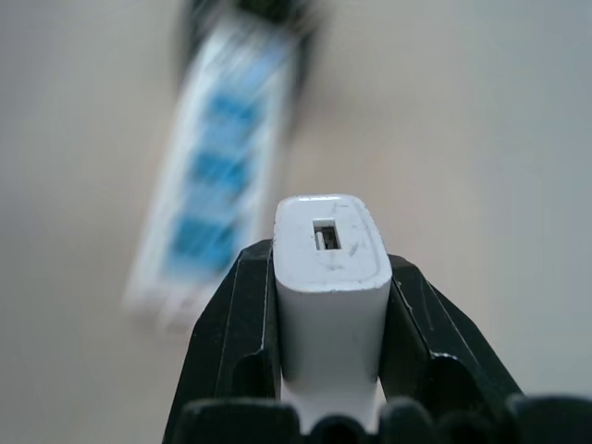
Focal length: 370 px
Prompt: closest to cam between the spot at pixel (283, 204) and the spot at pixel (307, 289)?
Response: the spot at pixel (307, 289)

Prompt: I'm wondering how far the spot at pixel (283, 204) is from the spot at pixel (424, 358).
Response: 4.6 centimeters

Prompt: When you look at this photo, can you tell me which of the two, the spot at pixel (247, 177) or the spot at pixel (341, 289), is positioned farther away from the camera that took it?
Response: the spot at pixel (247, 177)

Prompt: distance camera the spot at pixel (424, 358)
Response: 6.0 centimeters

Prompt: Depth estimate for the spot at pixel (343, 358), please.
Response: 7.6 centimeters

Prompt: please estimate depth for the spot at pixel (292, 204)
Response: 8.8 centimeters

